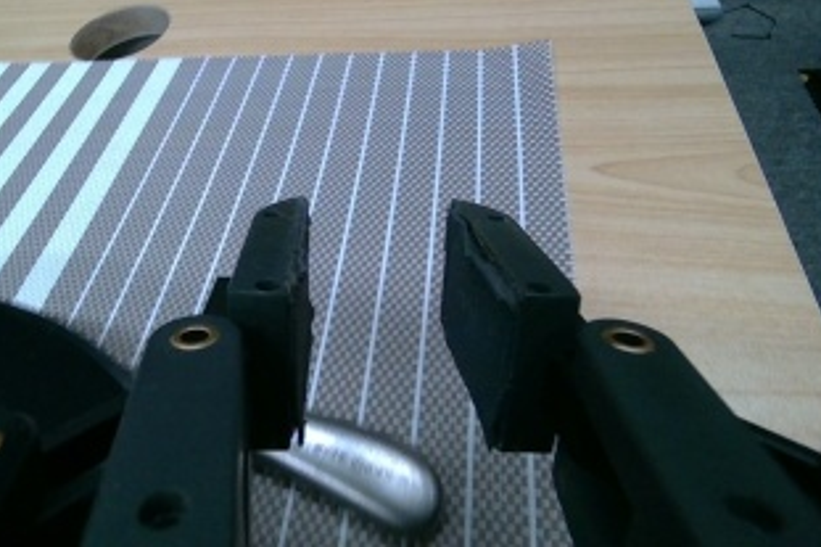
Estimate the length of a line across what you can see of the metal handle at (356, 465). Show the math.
Actual span ≈ 1.6 cm
Endpoints: (338, 501), (374, 434)
Span in pixels = √((374 − 338)² + (501 − 434)²) = 76 px
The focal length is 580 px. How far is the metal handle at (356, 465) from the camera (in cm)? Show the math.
Distance = focal length × actual span ÷ span in pixels = 580 × 1.6 ÷ 76 = 12.2 cm
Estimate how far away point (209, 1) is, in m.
0.284
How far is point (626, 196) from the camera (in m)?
0.167
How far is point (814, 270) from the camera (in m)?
0.834
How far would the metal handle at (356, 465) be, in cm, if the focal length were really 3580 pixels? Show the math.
Distance = focal length × actual span ÷ span in pixels = 3580 × 1.6 ÷ 76 = 75.4 cm
